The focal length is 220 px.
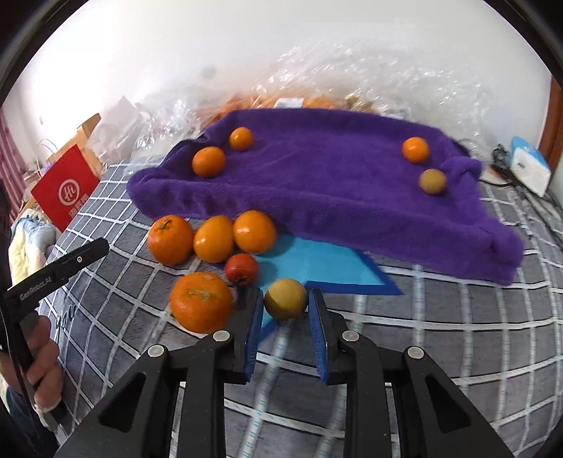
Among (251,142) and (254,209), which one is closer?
(254,209)

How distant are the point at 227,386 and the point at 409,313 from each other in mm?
121

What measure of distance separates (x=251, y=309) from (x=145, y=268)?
0.131 meters

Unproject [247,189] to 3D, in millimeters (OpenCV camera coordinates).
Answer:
(-28, -37, 157)

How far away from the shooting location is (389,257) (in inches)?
5.75

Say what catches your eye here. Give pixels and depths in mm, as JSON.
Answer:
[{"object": "checked cover", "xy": [440, 334], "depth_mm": 104}, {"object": "yellow-green fruit", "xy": [286, 298], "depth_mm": 109}, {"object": "purple towel", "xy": [333, 175], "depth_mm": 208}]

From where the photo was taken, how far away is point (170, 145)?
0.302m

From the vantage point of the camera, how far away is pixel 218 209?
0.177m

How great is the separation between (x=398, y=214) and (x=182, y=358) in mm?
140

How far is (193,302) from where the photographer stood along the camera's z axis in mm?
111

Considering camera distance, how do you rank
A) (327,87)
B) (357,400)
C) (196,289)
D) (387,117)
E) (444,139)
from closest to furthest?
(357,400), (196,289), (444,139), (387,117), (327,87)

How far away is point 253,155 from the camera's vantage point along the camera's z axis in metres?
0.253

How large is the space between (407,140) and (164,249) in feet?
0.894

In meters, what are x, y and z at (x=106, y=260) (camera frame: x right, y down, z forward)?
(-0.194, 0.022, 0.174)

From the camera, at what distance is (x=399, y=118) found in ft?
0.762

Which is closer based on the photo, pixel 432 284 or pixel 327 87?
pixel 432 284

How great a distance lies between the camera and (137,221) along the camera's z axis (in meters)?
0.206

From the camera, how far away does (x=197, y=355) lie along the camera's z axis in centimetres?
6.4
